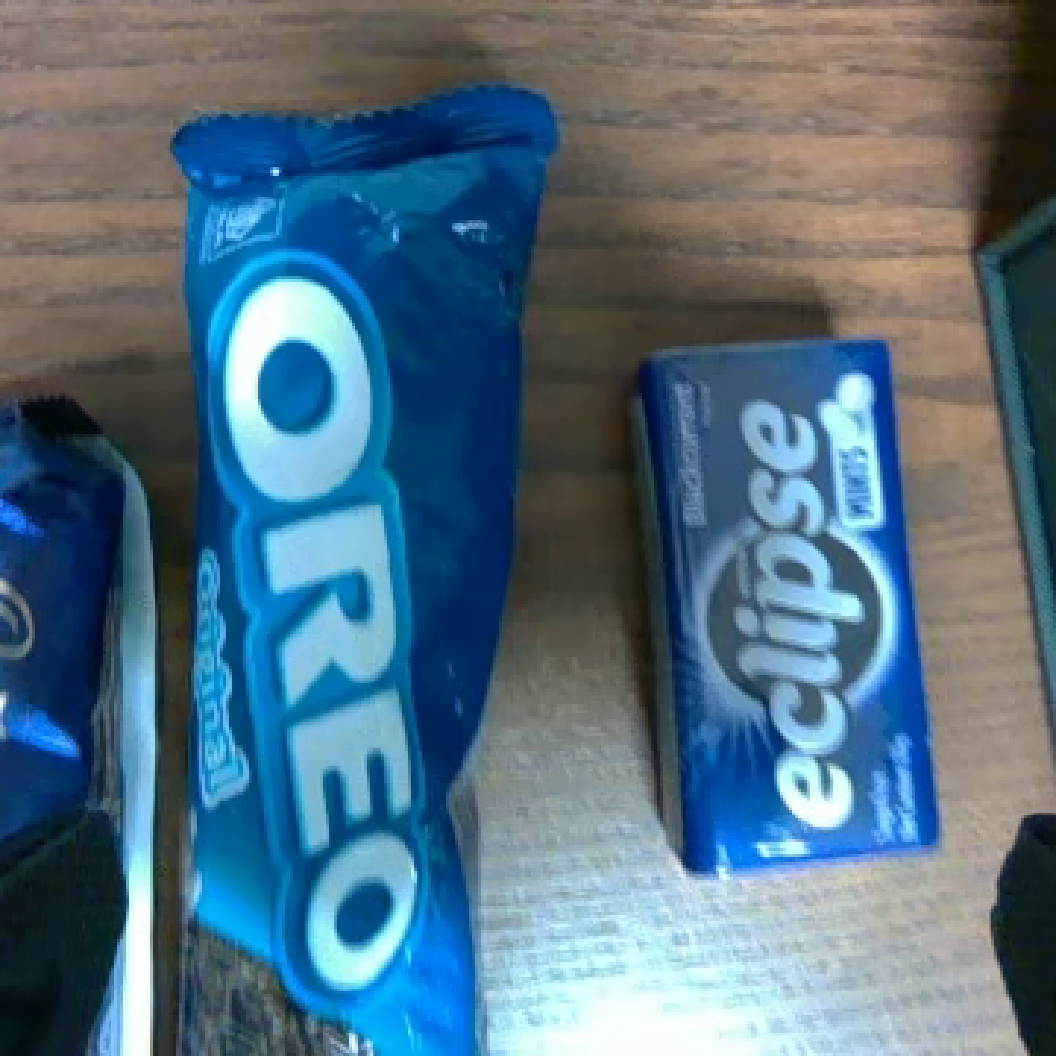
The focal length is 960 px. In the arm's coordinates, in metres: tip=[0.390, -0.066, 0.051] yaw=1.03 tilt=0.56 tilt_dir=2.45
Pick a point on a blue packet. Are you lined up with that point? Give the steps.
Blue packet: pixel (359, 215)
Where the gripper would land: (509, 773)
Error right in the picture ≈ -0.023 m
Error up in the picture ≈ 0.077 m
Picture right, in the arm's axes = (cos(yaw), sin(yaw)) = (cos(1.03), sin(1.03)) = (0.515, 0.857)
Picture up, in the arm's axes = (-sin(yaw), cos(yaw)) = (-0.857, 0.515)
Move = error right × picture right + error up × picture up = -0.023 × (0.515, 0.857) + 0.077 × (-0.857, 0.515) = (-0.078, 0.020) m
New position = tip + move = (0.390, -0.066) + (-0.078, 0.020) = (0.312, -0.046) m
Length of the move = √((-0.078)² + 0.020²) = 0.081 m
Lined up (within 0.02 m)? 0.081 ≥ 0.02, so no
